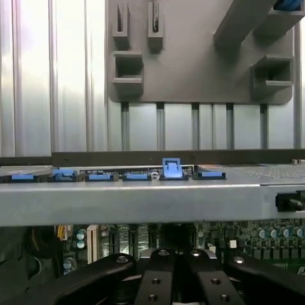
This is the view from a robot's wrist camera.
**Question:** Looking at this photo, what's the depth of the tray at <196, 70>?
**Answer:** around 0.278m

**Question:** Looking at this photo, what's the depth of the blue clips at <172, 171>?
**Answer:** around 0.145m

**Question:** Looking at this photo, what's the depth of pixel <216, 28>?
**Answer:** around 0.277m

